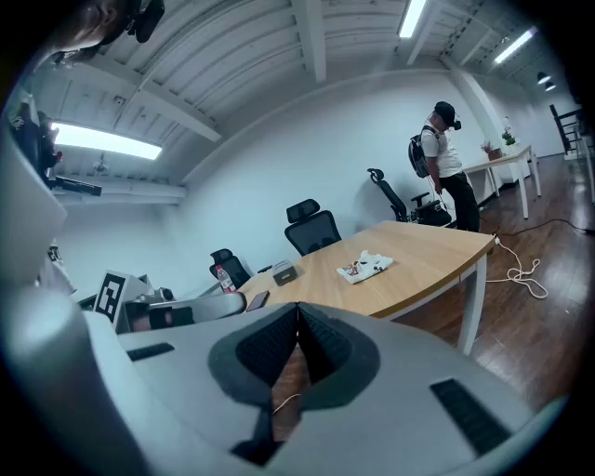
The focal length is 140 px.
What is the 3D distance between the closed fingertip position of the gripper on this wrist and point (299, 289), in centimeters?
47.2

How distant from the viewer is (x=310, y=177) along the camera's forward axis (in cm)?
171.2

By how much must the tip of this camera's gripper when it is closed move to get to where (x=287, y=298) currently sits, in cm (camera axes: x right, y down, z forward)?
(-3.2, 19.2, 40.8)

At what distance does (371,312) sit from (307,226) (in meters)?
1.123

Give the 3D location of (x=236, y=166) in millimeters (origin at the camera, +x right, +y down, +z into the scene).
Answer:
(-892, -1005, 1838)

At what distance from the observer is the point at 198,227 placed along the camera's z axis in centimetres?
206.1

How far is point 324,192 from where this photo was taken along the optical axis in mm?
1713

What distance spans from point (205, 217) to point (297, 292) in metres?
2.157

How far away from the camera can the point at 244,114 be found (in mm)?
1620

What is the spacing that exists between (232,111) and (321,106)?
131.7 centimetres

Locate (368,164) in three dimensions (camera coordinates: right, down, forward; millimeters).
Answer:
(906, -915, 1571)

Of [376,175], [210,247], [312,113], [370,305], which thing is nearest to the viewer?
[370,305]

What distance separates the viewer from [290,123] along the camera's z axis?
1.639 m

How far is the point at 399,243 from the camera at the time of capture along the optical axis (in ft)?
1.636

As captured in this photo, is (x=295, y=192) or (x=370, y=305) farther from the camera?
(x=295, y=192)

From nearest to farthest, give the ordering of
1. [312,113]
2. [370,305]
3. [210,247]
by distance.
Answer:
[370,305] → [312,113] → [210,247]

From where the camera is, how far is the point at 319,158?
1.661 meters

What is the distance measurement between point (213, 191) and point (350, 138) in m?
2.117

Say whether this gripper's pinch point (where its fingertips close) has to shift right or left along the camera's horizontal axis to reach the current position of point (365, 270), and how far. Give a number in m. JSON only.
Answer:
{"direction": "right", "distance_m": 0.216}

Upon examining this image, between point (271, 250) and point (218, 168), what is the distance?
1.518 metres

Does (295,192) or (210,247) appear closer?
(295,192)

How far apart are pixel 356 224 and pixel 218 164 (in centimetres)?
220.1

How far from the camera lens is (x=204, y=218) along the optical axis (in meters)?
2.026

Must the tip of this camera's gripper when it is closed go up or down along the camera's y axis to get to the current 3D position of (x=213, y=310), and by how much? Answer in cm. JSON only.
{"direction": "down", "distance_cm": 2.3}

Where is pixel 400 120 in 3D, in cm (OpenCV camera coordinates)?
(145.2, -163.4, 138.0)

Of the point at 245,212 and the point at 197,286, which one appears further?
the point at 197,286

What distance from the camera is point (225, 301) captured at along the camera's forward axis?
0.431 ft
